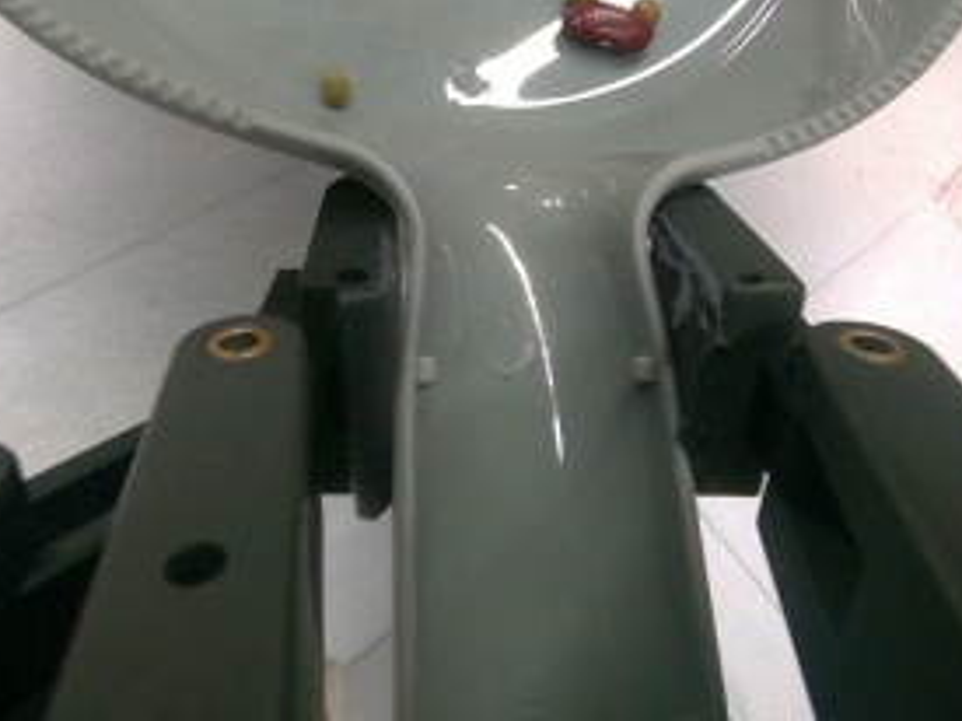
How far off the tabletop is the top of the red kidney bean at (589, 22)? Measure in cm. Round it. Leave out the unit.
6
